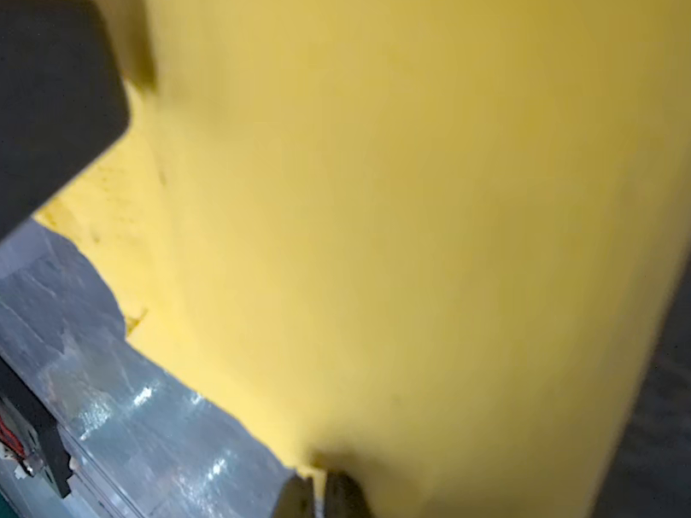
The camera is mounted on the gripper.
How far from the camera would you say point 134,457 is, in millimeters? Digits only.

209

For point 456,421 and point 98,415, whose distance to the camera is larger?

point 98,415

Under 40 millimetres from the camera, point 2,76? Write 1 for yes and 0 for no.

0

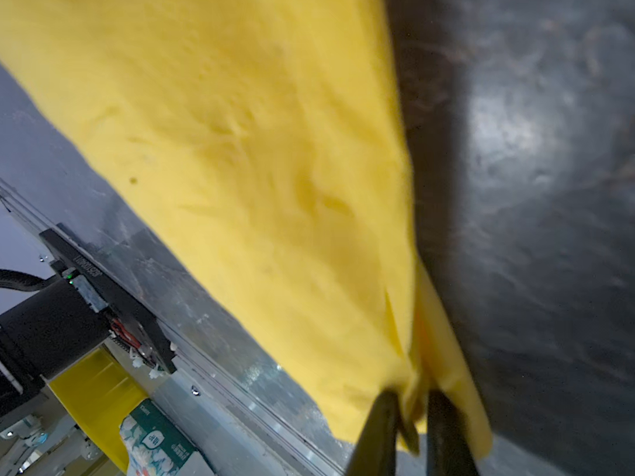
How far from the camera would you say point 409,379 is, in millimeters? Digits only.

84

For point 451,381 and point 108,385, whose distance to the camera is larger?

point 108,385

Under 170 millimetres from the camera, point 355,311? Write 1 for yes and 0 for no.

1

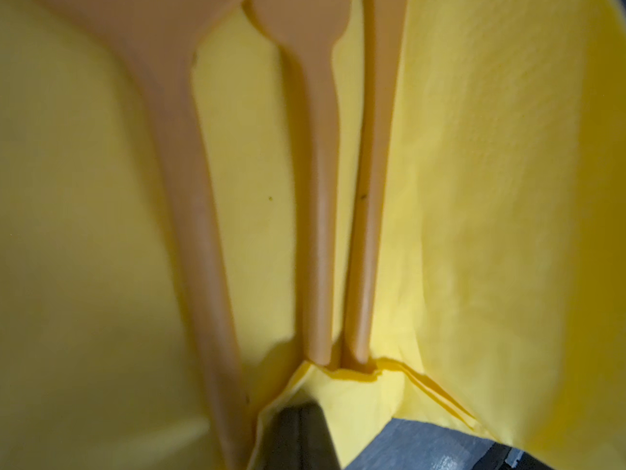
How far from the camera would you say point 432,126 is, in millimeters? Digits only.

87

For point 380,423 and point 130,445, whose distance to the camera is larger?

point 380,423

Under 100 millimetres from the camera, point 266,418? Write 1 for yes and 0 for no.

1

